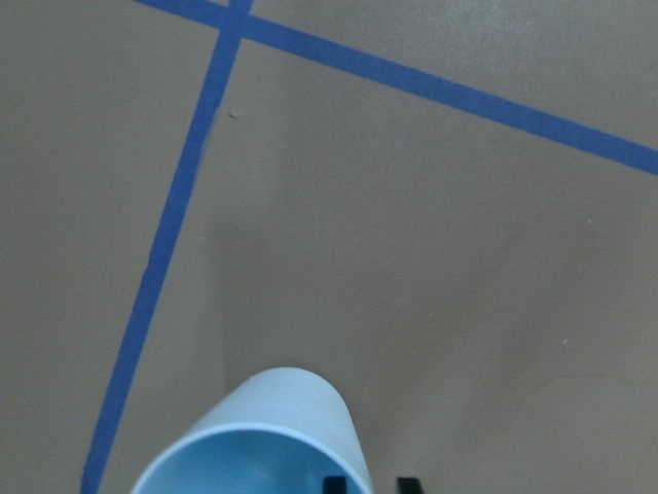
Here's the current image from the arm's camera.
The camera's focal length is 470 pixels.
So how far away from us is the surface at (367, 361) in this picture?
Estimated at 212 millimeters.
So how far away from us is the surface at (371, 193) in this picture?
Estimated at 207 millimeters.
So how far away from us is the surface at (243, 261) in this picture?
Estimated at 211 millimeters.
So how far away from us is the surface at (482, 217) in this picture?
Estimated at 206 millimeters.
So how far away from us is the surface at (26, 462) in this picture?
Estimated at 222 millimeters.
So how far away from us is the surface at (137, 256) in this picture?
Estimated at 213 millimeters.
